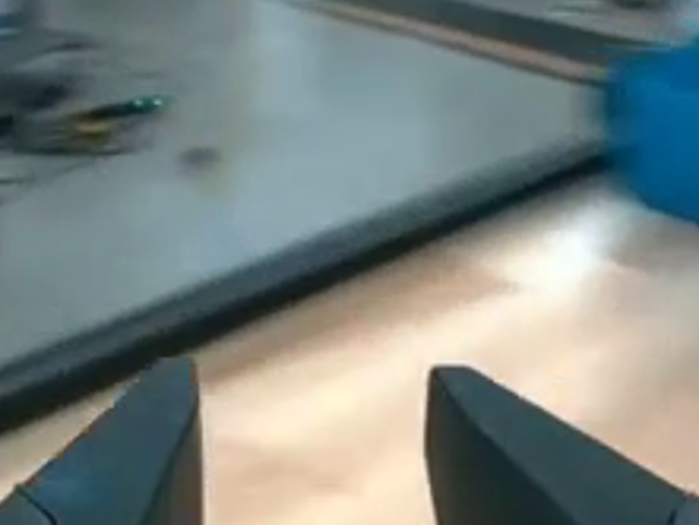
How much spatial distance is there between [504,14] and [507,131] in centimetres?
135.6

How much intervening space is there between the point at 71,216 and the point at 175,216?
26.1 cm

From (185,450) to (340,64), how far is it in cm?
362.6

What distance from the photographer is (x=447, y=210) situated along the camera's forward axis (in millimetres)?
513

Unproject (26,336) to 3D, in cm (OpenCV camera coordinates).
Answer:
(-64.7, 14.9, 199.4)

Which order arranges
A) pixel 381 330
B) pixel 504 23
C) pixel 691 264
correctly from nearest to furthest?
pixel 381 330 → pixel 691 264 → pixel 504 23

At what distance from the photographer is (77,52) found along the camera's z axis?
3.610 meters

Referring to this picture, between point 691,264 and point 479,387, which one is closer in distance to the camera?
point 479,387

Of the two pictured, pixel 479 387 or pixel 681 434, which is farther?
pixel 681 434

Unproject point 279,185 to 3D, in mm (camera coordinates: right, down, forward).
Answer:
(-190, -205, 2701)

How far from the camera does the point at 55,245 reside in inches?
92.57

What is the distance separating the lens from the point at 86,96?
10.582 ft

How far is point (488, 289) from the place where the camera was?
1.540 feet

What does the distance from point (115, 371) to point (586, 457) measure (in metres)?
0.324

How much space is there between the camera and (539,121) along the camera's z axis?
315.9 centimetres

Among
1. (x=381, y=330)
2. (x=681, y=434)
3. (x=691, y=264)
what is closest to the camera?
(x=681, y=434)

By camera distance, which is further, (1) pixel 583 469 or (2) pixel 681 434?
(2) pixel 681 434

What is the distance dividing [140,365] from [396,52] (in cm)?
347.1

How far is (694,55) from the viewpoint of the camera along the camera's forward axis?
1.995 feet

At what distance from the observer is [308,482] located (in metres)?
0.345

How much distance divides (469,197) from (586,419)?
170 millimetres

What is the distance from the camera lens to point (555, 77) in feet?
11.688

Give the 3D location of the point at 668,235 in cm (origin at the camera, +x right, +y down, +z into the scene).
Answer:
(15.4, -1.4, 52.3)
